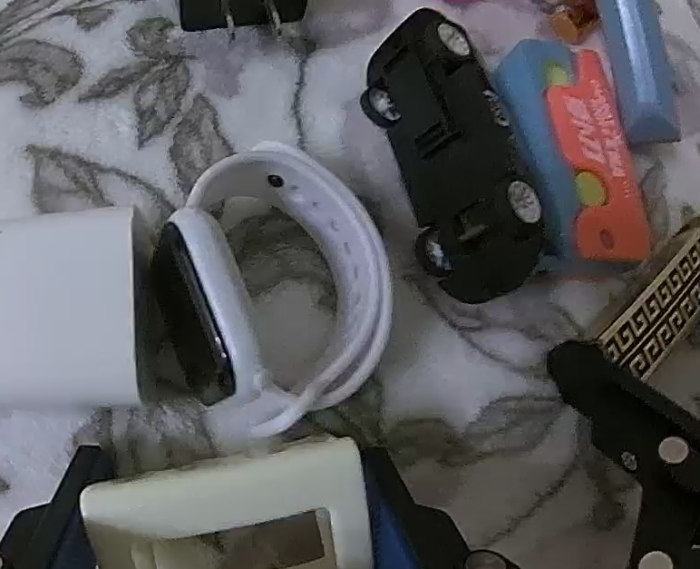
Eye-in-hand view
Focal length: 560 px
Checking: how far is the black toy car seen at column 457, row 167 from point column 389, row 130? Answer in a sentence.
It comes to 26 mm.
Is point column 74, row 446 more than 60 mm from where the picture was taken? Reply YES or NO.
YES
Find the distance between the black toy car seen at column 457, row 167 and the camera. Answer in a sentence.
That's 133 mm.
What depth does the camera see the white watch seen at column 283, row 274 at? Tell me briefly.
Roughly 135 mm.
